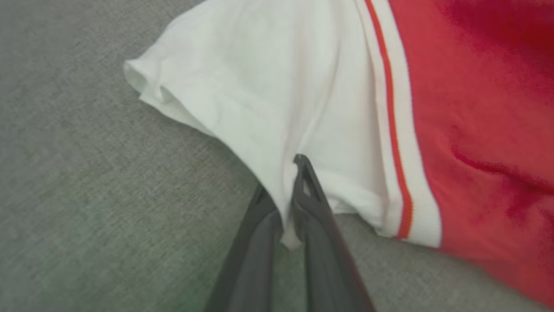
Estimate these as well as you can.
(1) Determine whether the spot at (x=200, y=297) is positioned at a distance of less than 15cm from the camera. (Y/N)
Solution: Y
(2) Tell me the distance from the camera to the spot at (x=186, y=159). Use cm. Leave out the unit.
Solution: 9
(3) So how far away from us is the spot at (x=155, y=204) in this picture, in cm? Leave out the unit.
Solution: 9
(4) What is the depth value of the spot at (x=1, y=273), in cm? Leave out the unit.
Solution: 8
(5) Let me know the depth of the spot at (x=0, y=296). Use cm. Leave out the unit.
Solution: 8
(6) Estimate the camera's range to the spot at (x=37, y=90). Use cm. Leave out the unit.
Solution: 9
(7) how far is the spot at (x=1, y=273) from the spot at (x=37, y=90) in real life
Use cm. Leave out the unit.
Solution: 6
